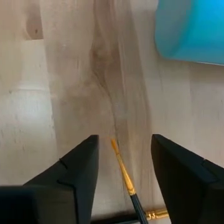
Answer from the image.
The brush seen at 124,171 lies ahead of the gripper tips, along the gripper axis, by 0.8 cm.
